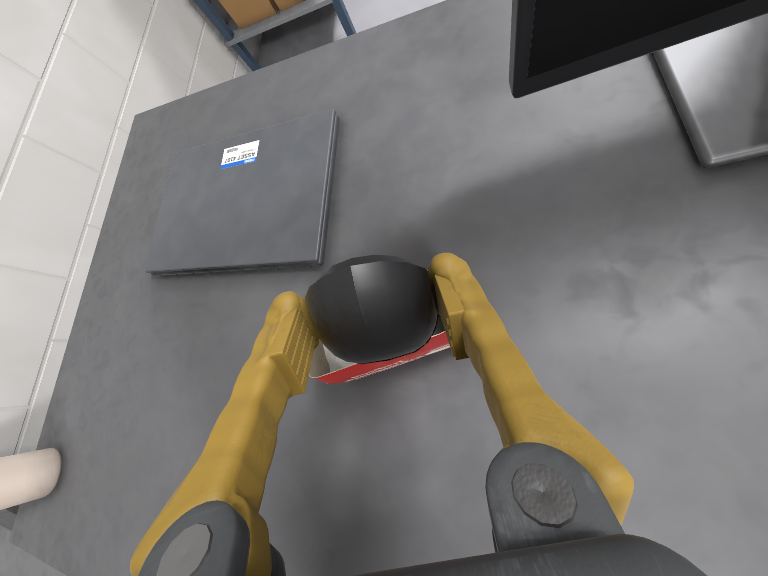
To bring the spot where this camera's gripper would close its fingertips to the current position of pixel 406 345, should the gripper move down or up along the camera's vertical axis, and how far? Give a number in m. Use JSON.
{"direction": "down", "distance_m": 0.018}

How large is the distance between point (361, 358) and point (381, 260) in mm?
43

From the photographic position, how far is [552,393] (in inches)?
9.86

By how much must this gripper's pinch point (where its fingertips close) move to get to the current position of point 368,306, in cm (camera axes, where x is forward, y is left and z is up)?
(-3.0, 0.0, 0.0)

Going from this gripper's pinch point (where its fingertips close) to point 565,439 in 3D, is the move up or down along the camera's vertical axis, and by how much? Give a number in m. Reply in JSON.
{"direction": "down", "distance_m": 0.023}

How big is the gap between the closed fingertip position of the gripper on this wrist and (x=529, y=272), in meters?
0.205

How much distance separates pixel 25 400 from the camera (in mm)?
879

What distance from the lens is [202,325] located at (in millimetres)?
415

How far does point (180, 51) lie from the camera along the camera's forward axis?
1.349m

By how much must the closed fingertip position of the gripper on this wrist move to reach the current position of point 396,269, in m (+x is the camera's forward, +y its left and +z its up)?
(-0.025, -0.011, 0.013)

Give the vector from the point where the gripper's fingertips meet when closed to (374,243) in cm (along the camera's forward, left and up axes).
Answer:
(21.1, 0.5, 5.9)

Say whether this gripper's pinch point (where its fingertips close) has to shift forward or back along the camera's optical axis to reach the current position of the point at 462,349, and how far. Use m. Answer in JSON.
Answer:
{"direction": "back", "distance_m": 0.032}

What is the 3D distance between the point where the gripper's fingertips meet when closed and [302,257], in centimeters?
24.4

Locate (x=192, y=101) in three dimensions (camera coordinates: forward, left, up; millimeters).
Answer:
(561, 367, 358)

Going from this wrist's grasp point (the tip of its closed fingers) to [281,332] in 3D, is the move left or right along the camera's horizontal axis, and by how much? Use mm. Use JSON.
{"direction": "left", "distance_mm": 33}

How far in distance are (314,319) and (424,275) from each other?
1.95 inches

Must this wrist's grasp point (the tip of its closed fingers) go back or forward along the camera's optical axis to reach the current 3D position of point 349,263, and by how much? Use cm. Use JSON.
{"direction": "back", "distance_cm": 2.6}

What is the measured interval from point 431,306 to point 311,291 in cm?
5.1

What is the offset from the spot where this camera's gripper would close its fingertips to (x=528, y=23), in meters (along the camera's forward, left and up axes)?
(0.039, -0.092, 0.165)

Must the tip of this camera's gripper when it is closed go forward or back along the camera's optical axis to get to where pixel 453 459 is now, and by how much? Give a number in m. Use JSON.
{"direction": "forward", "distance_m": 0.130}
